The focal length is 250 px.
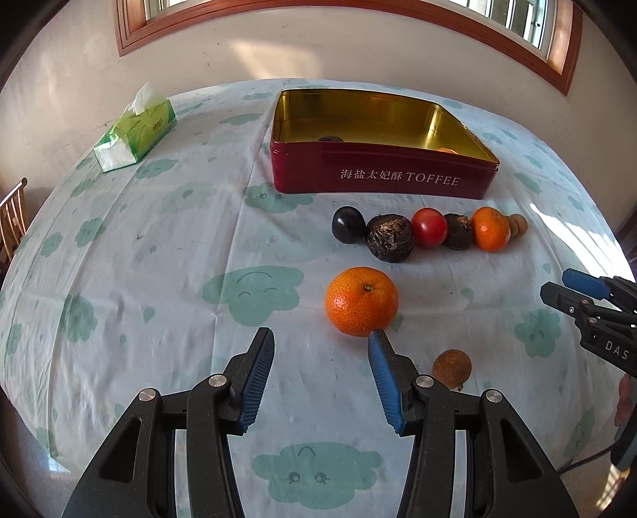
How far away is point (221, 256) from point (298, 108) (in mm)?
250

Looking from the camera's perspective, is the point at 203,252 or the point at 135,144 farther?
the point at 135,144

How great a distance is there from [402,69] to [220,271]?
71.8cm

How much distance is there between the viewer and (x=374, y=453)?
106 mm

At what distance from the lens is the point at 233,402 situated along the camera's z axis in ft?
0.225

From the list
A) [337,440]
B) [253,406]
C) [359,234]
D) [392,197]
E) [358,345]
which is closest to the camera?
[253,406]

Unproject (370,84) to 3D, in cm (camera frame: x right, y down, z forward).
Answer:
(12.1, -44.4, 45.5)

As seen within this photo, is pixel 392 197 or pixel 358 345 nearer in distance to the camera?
pixel 358 345

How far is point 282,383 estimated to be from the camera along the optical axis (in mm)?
129

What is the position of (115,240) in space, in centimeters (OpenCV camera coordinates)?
(-20.7, -3.0, 18.3)

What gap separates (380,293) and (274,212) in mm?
118

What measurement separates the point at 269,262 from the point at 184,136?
29.2cm

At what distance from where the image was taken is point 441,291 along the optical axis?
16.2 centimetres

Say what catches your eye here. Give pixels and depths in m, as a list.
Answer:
- small brown longan [451,367]: 0.114 m
- green tissue box [135,133]: 0.236 m
- loose mandarin [361,300]: 0.125 m
- desk [167,254]: 0.175 m

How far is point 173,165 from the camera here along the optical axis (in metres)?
0.249

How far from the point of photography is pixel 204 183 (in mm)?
224

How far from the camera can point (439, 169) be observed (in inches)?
7.68

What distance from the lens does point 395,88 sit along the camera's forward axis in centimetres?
45.4
